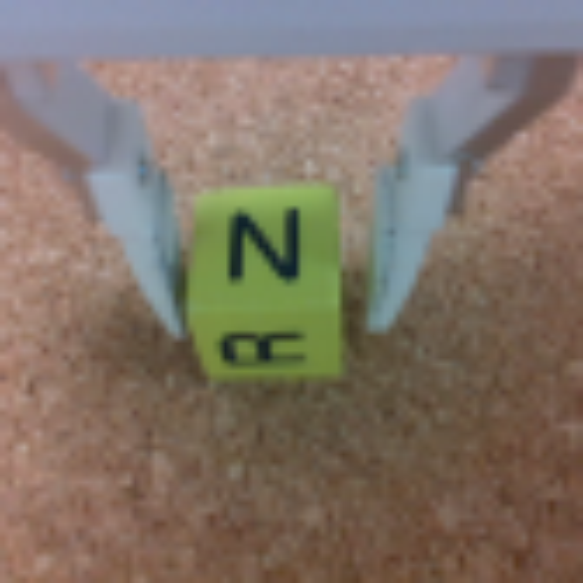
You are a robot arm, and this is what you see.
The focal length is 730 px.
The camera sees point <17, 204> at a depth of 22 cm.
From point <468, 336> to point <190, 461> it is 8 cm.
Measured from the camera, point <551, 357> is 19 cm away.
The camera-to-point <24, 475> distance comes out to 18 cm.
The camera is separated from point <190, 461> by 18 cm.
